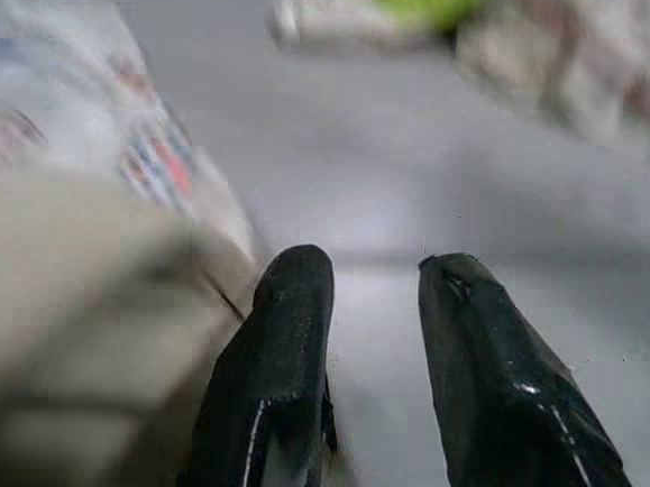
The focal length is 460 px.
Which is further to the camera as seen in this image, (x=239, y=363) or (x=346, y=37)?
(x=346, y=37)

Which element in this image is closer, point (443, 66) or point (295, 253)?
point (295, 253)

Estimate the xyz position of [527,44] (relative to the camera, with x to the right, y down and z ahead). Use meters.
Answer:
(0.174, -0.171, 0.381)

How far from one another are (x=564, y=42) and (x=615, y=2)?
6.0cm

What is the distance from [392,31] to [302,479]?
1.378ft

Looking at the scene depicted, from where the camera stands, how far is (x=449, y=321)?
76mm

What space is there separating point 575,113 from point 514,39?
0.086 metres

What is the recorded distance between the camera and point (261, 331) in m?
0.069

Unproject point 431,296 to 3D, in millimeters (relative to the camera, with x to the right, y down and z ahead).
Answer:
(21, 10, 89)

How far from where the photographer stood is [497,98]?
0.368m

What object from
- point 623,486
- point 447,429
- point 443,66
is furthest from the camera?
point 443,66

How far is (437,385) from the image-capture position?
84mm

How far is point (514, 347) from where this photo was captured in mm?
65

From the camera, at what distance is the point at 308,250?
9.5 cm

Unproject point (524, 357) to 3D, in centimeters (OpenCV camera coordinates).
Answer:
(2.8, 1.6, 6.4)

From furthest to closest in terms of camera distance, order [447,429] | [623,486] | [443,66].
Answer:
[443,66] → [447,429] → [623,486]

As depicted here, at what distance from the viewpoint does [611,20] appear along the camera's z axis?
0.367m

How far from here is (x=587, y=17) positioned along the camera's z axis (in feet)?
1.217

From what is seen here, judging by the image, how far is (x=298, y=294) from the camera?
75 millimetres

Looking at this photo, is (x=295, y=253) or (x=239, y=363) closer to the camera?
(x=239, y=363)

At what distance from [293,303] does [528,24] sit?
0.410 meters

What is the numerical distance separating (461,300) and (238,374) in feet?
0.124

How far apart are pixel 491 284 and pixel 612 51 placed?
384mm
